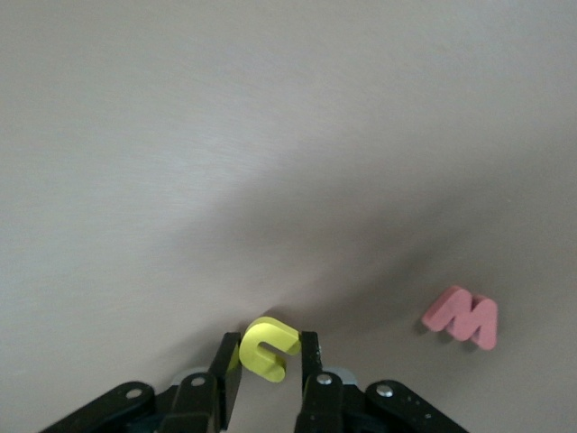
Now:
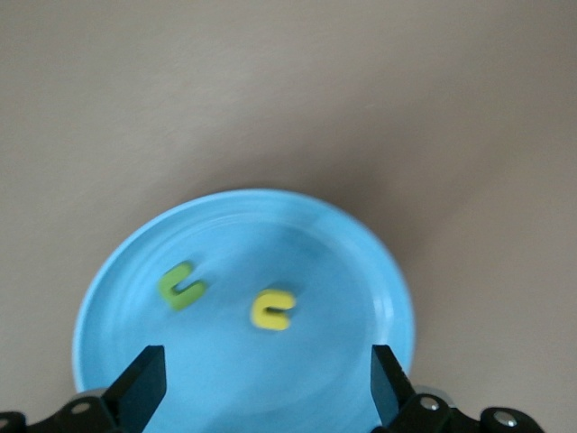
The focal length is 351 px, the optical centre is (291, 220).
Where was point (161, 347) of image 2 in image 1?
on the gripper
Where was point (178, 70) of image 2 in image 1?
out of view
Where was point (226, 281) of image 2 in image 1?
out of view
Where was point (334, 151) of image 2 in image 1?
out of view
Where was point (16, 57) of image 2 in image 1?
out of view
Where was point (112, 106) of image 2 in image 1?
out of view
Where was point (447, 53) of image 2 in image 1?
[137, 326]
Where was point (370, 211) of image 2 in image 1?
out of view
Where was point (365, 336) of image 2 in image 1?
out of view
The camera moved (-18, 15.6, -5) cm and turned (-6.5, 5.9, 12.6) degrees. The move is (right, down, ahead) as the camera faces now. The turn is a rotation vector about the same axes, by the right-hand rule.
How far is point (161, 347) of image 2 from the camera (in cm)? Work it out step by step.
Match in image 1: it moves with the camera, so can't triangulate
Estimated depth ≈ 14.7 cm
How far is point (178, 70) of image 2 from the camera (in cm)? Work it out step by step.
Match in image 1: out of view, so can't triangulate
Estimated depth ≈ 19.6 cm
